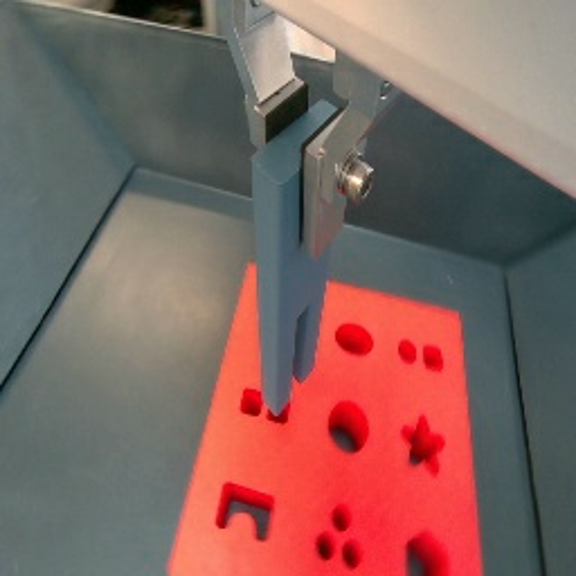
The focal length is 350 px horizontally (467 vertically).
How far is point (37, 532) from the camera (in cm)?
30.5
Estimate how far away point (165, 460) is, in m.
0.34
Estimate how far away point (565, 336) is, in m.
0.36
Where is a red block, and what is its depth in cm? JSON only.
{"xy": [268, 496], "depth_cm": 28.3}
